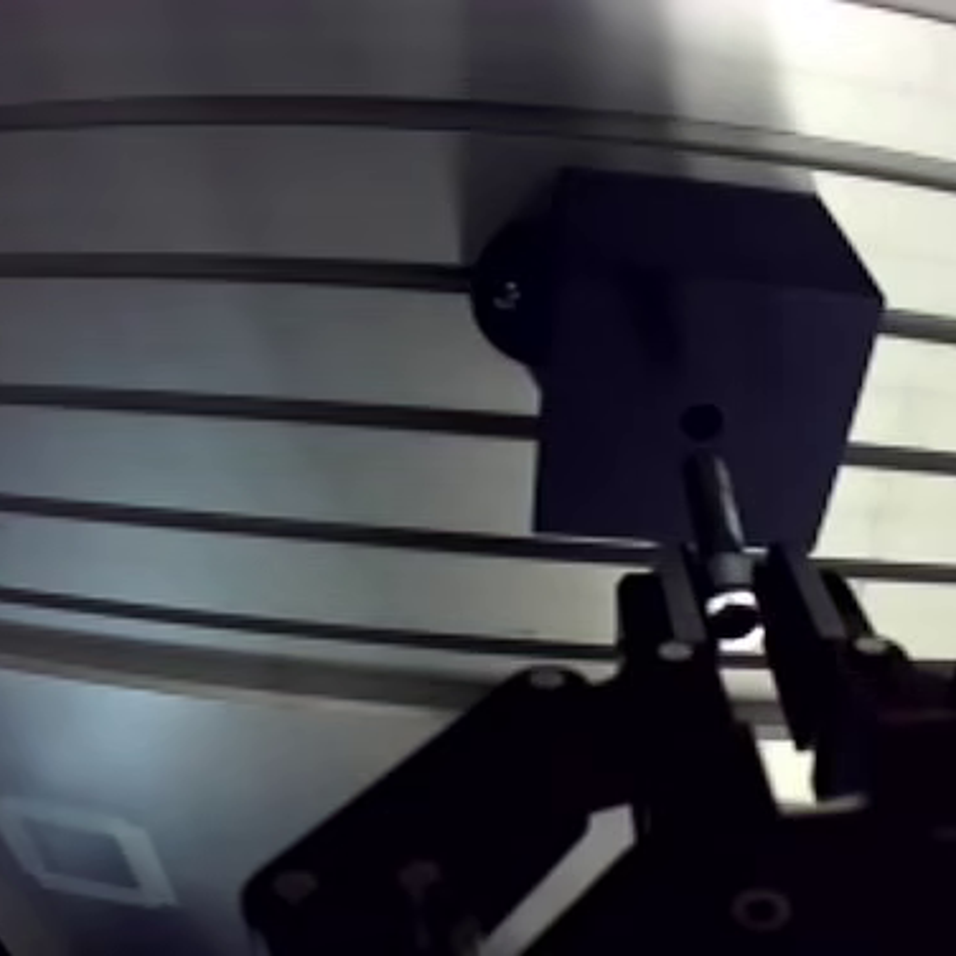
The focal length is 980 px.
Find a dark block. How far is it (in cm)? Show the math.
Location: (629, 334)
Edge pixels: (547, 350), (864, 378)
Size in pixels = √((864 − 547)² + (378 − 350)²) = 318 px
True size ≈ 7.4 cm
Depth = focal length × true size / size in pixels = 980 × 7.4 / 318 = 22.8 cm
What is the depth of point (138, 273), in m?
0.282
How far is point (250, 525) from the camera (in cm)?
34.4
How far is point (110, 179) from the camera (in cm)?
26.0
